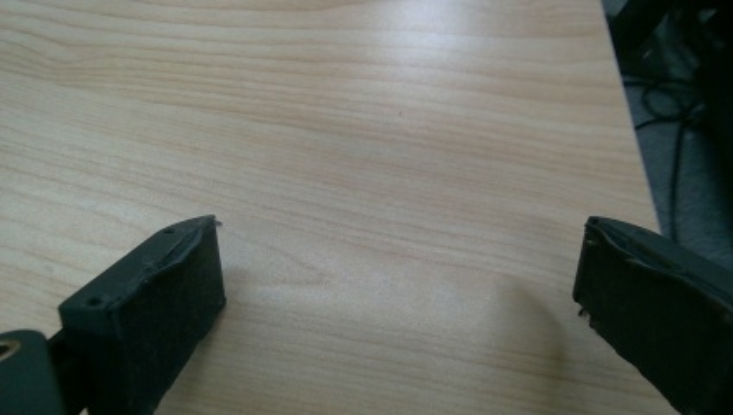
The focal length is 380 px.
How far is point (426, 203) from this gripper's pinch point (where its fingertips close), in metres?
0.015

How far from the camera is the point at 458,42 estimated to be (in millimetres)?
157

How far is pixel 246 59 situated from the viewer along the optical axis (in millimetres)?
143

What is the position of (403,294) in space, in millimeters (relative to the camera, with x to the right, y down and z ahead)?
(11, 25, 106)

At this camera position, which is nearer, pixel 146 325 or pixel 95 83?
pixel 146 325

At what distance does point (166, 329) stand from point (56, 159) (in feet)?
0.287

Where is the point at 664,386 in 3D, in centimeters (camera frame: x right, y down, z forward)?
(5.2, 3.1, 6.5)

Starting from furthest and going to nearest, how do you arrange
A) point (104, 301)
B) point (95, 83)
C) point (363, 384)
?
1. point (95, 83)
2. point (363, 384)
3. point (104, 301)

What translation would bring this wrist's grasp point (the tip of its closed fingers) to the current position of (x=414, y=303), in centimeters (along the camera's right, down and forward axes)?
(0.5, 2.0, -0.8)

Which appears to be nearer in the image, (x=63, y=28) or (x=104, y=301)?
(x=104, y=301)

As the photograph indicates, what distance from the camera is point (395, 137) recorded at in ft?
0.429

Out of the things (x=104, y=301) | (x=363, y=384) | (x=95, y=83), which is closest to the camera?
(x=104, y=301)

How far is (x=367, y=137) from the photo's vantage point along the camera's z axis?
13.0 cm

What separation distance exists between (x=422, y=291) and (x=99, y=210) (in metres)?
0.098

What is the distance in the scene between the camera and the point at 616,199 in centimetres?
12.6

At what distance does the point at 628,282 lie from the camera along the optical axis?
0.071 meters

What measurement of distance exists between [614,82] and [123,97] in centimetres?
18.8

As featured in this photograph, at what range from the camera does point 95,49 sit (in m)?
0.140

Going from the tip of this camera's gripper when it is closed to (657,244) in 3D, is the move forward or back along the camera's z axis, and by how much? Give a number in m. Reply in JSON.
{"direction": "back", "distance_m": 0.041}

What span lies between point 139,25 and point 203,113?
0.179 feet

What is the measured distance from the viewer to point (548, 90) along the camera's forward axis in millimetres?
147

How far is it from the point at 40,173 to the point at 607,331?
0.519 feet

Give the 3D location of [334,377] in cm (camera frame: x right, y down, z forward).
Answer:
(-0.8, 4.3, 9.5)

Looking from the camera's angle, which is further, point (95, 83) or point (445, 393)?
point (95, 83)

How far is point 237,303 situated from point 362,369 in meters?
0.038

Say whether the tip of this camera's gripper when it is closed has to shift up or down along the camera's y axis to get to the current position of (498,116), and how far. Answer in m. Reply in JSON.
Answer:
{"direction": "up", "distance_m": 0.040}

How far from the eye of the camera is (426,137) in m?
0.132
